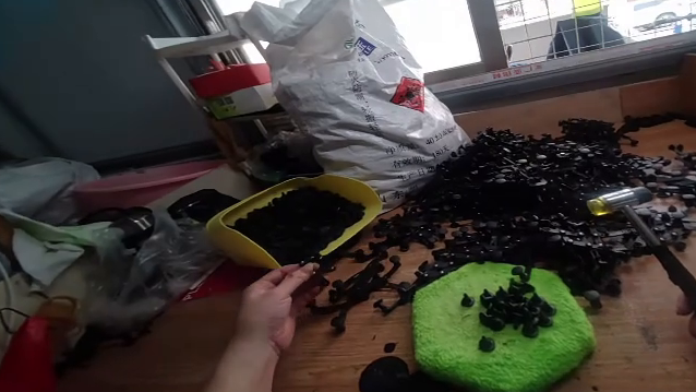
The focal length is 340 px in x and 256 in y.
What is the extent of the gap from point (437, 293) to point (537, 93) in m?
0.75

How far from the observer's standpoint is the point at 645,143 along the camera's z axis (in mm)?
639

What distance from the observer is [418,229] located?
61.2cm

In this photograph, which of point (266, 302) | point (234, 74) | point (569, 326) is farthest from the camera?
point (234, 74)

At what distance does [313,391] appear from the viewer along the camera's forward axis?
425 millimetres

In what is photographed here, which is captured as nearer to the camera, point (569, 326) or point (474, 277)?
point (569, 326)

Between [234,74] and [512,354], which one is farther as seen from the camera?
[234,74]

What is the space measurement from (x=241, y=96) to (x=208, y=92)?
78mm

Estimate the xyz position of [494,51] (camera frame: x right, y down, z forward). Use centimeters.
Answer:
(36.8, -48.9, 76.3)

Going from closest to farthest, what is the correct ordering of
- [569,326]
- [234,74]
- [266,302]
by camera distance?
[569,326]
[266,302]
[234,74]

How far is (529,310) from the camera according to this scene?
0.36m

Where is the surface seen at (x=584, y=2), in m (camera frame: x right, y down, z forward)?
(0.921, -1.010, 1.072)

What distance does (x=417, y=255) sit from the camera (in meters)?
0.56

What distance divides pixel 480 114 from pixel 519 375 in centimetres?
79.0

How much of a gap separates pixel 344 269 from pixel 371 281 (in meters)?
0.06

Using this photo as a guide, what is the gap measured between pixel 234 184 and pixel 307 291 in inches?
22.69

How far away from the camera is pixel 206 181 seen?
36.33 inches

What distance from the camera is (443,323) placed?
0.40m

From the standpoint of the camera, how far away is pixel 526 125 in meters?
0.85

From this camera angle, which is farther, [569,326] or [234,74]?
[234,74]

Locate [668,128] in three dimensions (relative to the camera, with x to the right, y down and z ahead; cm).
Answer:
(79.1, -21.2, 68.9)

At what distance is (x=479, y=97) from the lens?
850 mm

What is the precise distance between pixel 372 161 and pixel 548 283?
1.370ft
